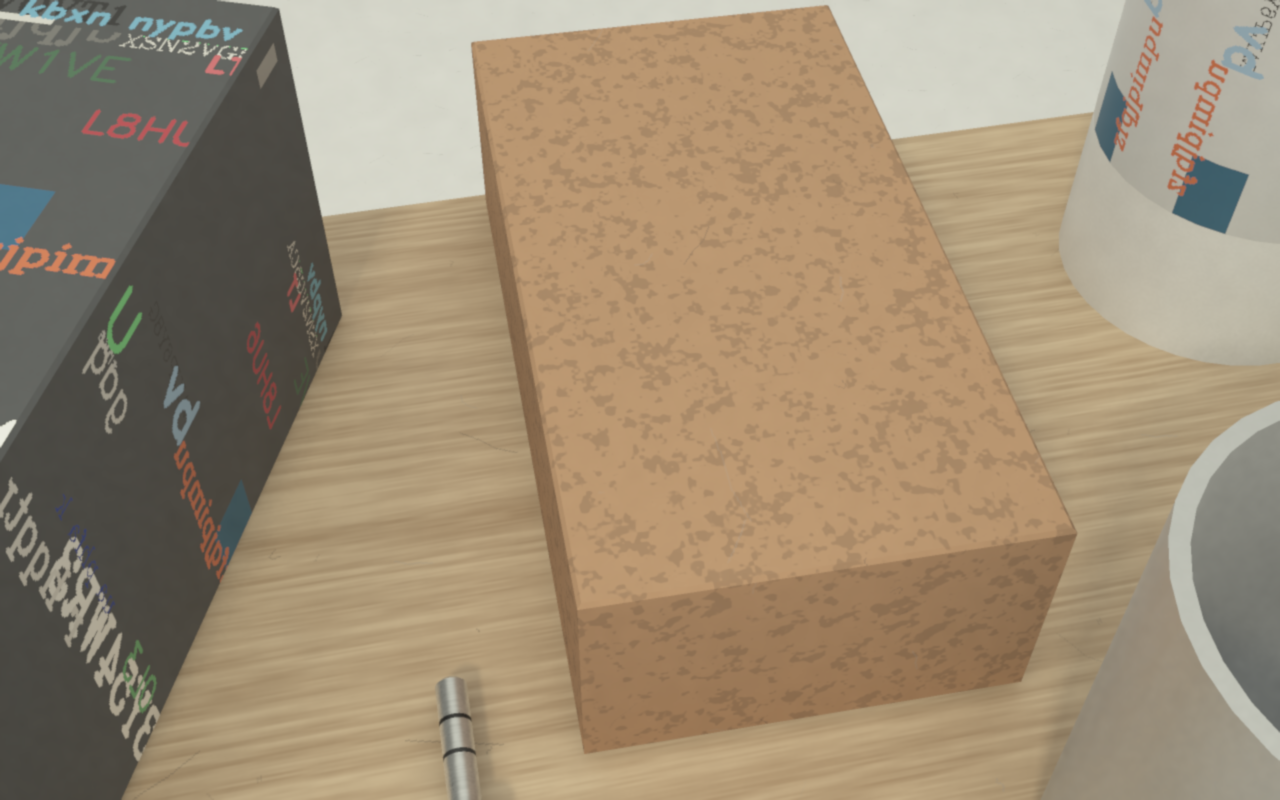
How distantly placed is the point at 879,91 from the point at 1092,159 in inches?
51.38

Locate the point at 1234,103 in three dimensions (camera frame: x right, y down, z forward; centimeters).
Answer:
(12.6, -6.3, 31.4)

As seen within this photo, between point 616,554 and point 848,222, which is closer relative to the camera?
point 616,554

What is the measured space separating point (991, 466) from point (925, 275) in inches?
2.02

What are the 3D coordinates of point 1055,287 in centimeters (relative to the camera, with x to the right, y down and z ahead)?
(10.7, -2.9, 38.1)

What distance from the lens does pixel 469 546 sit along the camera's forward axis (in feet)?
1.07

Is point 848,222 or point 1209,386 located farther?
point 1209,386

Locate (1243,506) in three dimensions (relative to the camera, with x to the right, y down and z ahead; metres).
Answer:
(0.096, 0.017, 0.237)

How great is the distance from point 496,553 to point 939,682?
0.323 ft

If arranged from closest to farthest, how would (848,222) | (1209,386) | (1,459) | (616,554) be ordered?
1. (1,459)
2. (616,554)
3. (848,222)
4. (1209,386)

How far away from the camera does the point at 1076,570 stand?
32.3cm

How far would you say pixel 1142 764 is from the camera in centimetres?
21.3

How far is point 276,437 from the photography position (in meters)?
0.34

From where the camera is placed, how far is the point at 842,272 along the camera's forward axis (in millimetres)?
308

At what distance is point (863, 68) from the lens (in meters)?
1.66

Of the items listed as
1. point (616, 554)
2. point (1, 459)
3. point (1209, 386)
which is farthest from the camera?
point (1209, 386)

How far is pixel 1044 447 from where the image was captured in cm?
34.6

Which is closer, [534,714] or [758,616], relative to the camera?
[758,616]

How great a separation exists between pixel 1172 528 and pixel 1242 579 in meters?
0.06

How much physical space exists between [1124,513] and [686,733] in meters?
0.12

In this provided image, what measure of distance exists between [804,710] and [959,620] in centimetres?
3.7

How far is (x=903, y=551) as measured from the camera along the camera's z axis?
26.1 cm

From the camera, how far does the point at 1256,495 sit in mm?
235
